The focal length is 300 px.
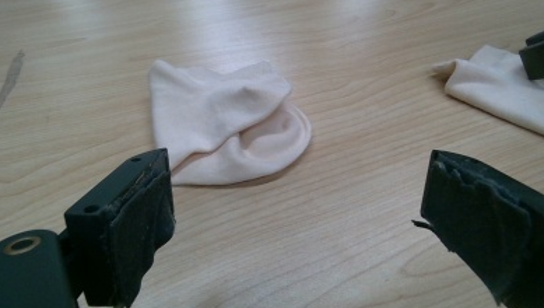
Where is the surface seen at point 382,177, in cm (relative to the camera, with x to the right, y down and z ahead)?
(6.0, 1.3, 16.7)

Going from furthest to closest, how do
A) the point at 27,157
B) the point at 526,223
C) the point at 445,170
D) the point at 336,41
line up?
the point at 336,41 → the point at 27,157 → the point at 445,170 → the point at 526,223

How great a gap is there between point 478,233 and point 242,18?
27.9 centimetres

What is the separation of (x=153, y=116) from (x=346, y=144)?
11.8 cm

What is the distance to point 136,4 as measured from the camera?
31.9cm

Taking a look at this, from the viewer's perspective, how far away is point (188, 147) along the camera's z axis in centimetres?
16.8

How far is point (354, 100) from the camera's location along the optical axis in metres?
0.21

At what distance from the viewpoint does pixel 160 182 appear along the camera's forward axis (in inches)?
3.31

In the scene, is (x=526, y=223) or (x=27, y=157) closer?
(x=526, y=223)

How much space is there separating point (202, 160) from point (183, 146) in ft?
0.04

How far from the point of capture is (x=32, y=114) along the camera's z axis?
20.1cm

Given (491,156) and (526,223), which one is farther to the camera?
(491,156)

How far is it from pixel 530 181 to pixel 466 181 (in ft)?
0.41

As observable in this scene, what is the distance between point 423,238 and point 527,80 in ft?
0.55

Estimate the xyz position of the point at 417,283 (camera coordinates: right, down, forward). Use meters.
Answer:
(0.062, 0.055, 0.129)

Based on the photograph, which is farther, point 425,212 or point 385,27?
point 385,27

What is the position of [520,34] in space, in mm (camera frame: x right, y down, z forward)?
(223, -107, 276)

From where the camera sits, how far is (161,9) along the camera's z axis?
312mm

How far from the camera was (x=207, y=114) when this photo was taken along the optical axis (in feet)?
0.60

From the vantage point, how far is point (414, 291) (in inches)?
4.97

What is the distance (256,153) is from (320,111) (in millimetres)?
60

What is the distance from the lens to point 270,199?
0.513ft

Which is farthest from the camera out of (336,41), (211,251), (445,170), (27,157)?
(336,41)
